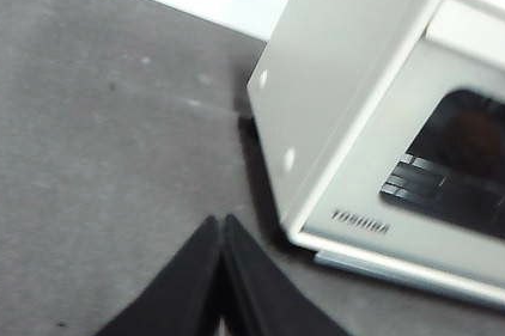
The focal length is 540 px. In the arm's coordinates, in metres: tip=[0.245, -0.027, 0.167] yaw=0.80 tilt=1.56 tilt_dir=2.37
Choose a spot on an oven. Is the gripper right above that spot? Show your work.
Oven: pixel (405, 135)
Where the gripper would land: below the picture
Offset right in the picture ≈ 0.120 m
Offset up in the picture ≈ 0.182 m
Picture right, in the arm's axes = (cos(yaw), sin(yaw)) = (cos(0.80), sin(0.80)) = (0.697, 0.717)
Picture up, in the arm's axes = (-sin(yaw), cos(yaw)) = (-0.717, 0.697)
Move = offset right · picture right + offset up · picture up = 0.120 · (0.697, 0.717) + 0.182 · (-0.717, 0.697) = (-0.047, 0.213) m
Target = tip + move = (0.245, -0.027) + (-0.047, 0.213) = (0.198, 0.186) m
Distance to move = √((-0.047)² + 0.213²) = 0.218 m
Lined up (within 0.02 m)? 0.218 ≥ 0.02, so no
